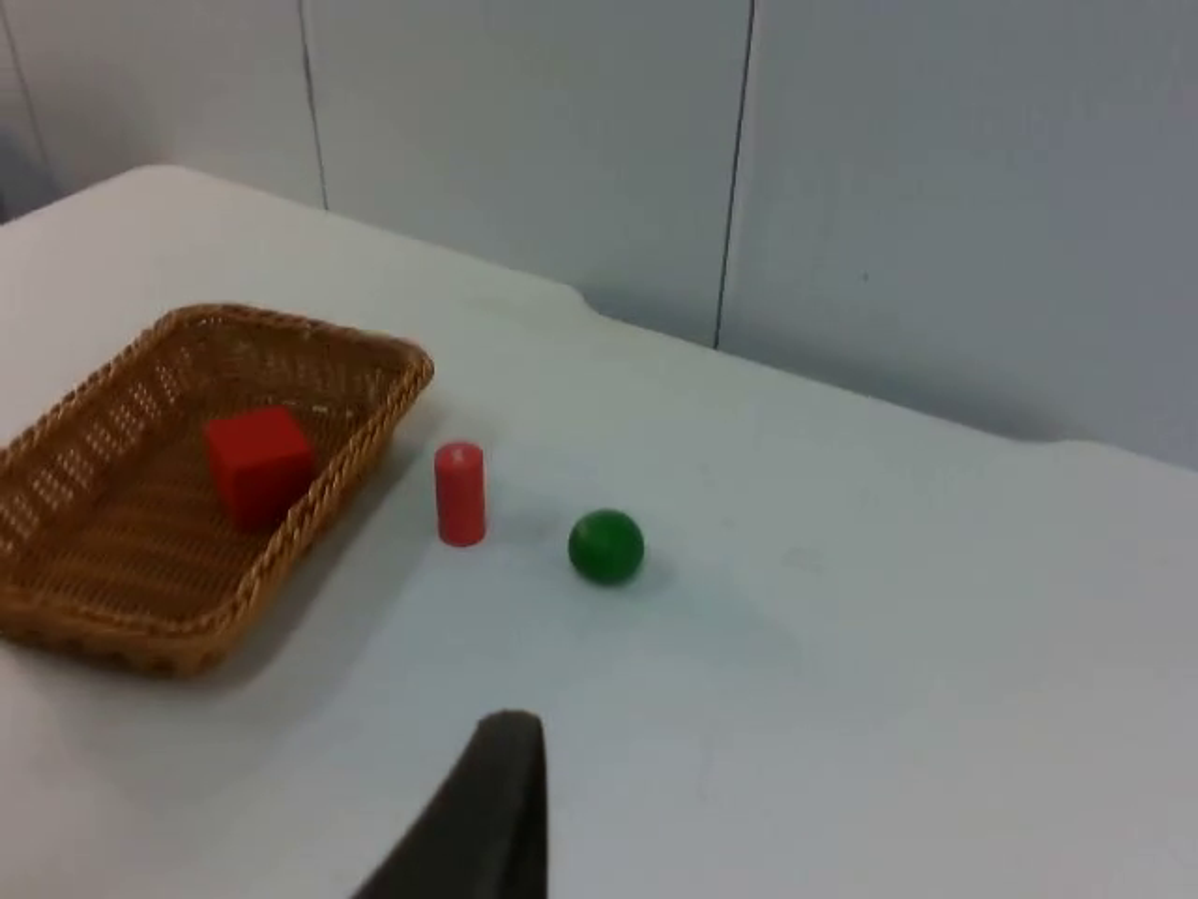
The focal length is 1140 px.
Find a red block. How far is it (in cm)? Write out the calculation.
Pixel: (259, 454)
Endpoints: (213, 480), (313, 456)
Span in pixels = √((313 - 213)² + (480 - 456)²) = 103 px
Real span ≈ 6.0 cm
Distance from the camera = focal length · real span / span in pixels = 1140 · 6.0 / 103 = 66.4 cm
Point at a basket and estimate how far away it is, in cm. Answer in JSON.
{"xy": [126, 570], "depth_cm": 65.6}
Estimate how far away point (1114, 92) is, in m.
0.689
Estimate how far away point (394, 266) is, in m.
0.998
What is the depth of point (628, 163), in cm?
88.6
